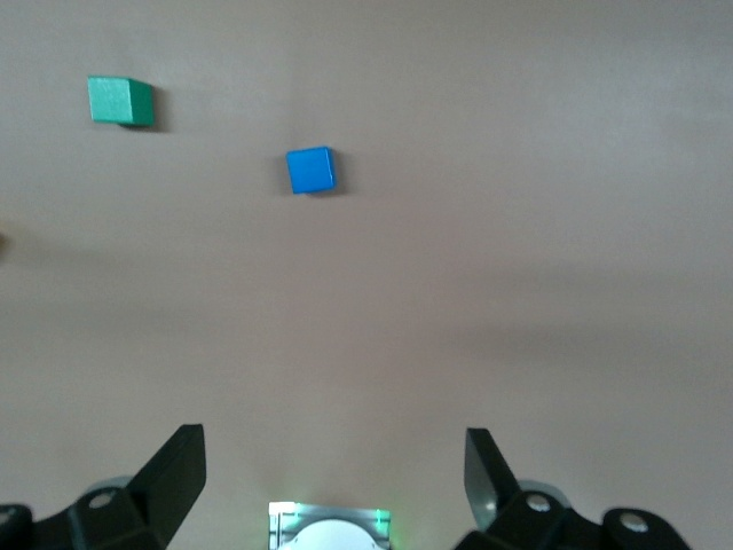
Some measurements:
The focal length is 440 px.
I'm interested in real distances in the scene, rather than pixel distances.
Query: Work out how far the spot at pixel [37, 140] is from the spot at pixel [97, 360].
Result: Around 30.8 centimeters.
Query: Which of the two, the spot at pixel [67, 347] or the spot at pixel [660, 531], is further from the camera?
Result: The spot at pixel [67, 347] is the more distant one.
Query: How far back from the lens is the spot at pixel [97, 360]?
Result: It's 64.1 centimeters away.
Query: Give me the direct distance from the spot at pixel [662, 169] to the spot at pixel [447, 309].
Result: About 32.6 centimeters apart.
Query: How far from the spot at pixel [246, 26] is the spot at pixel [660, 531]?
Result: They're about 59.3 centimeters apart.
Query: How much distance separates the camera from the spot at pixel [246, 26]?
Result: 52.4 centimeters or so.
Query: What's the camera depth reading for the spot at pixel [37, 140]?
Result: Depth: 56.2 centimeters.
